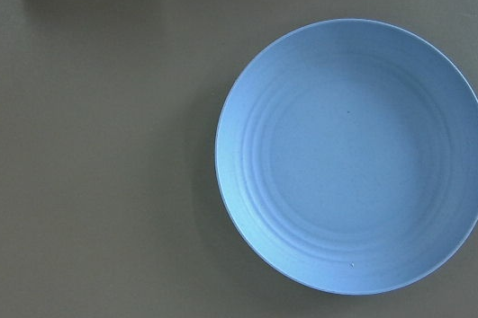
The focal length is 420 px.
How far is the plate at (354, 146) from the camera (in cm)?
35.0
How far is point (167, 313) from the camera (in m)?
0.351
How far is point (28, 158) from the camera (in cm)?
36.5
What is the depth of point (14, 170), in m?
0.364
